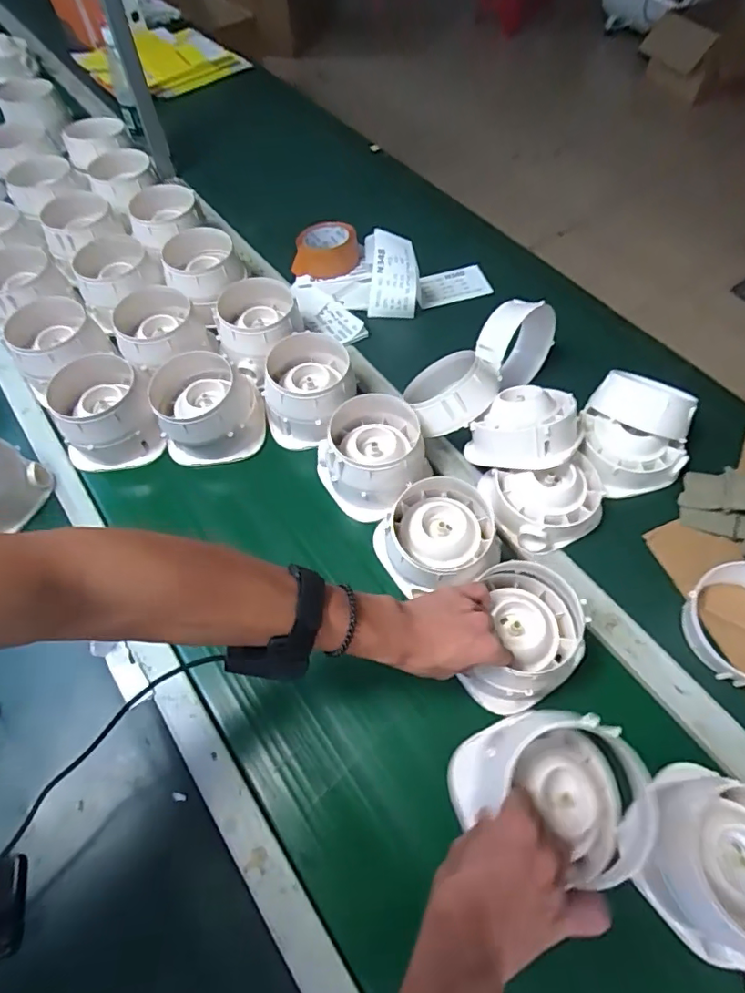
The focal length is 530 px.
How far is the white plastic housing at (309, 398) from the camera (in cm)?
77.6
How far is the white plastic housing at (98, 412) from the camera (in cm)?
73.5
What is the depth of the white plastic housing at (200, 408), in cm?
74.5
